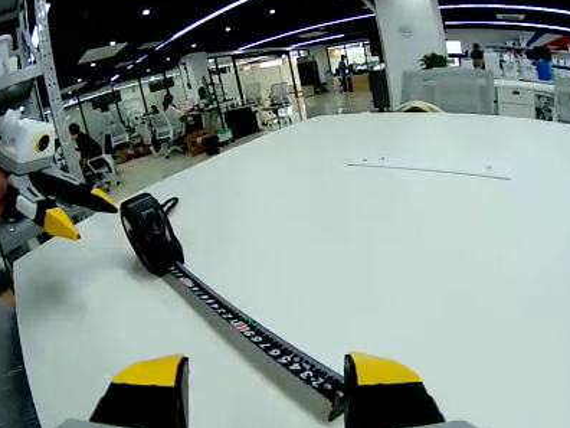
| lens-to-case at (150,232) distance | 30.7 cm |
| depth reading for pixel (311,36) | 517.9 cm |
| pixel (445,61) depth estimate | 273.5 cm |
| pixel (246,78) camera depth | 540.0 cm |
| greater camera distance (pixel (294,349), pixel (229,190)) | pixel (229,190) |
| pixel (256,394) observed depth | 17.0 cm |
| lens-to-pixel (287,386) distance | 17.3 cm |
